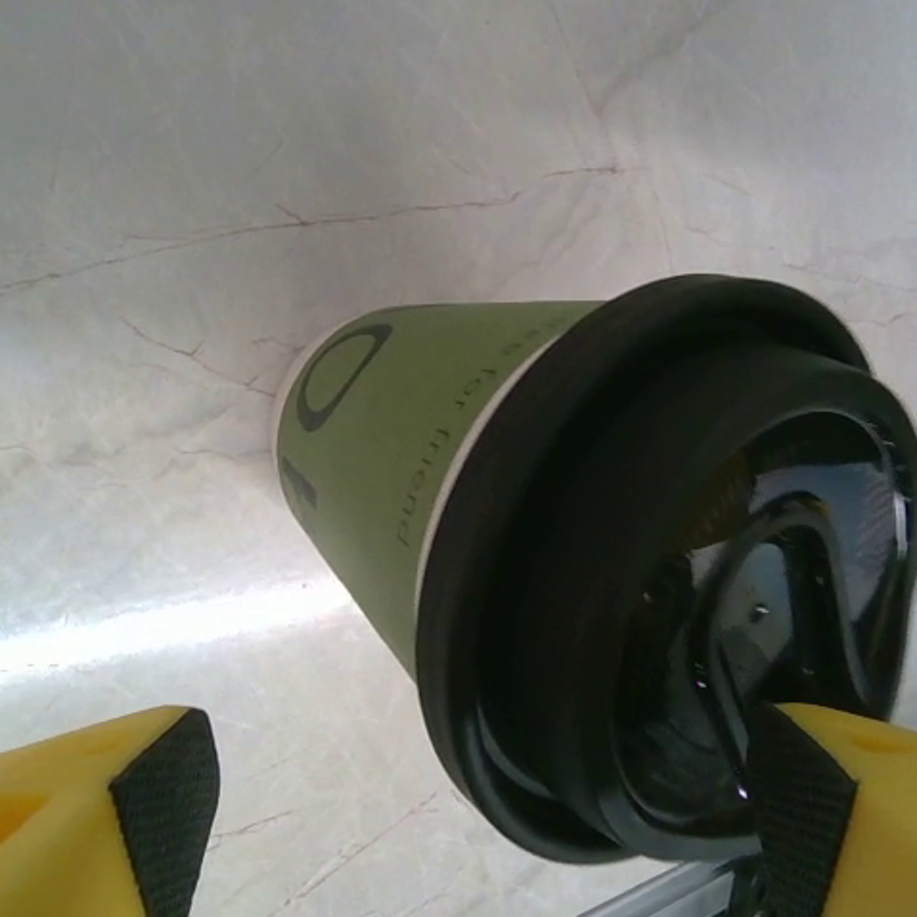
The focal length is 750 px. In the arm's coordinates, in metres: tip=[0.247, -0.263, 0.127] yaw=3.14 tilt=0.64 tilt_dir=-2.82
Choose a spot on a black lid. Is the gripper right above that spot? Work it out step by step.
Black lid: at (680, 611)
Spot straight below the gripper: (476, 739)
Offset right in the picture: about 0.022 m
Offset up in the picture: about 0.016 m
Picture right, in the arm's axes = (cos(yaw), sin(yaw)) = (cos(3.14), sin(3.14)) = (-1.000, 0.002)
Picture up, in the arm's axes = (-sin(yaw), cos(yaw)) = (-0.002, -1.000)
Move = offset right * picture right + offset up * picture up = 0.022 * (-1.000, 0.002) + 0.016 * (-0.002, -1.000) = (-0.022, -0.016) m
Goal = tip + move = (0.247, -0.263) + (-0.022, -0.016) = (0.225, -0.279) m
Length of the move = sqrt((-0.022)^2 + (-0.016)^2) = 0.027 m
Lined up (within 0.02 m)? 0.027 >= 0.02, so no
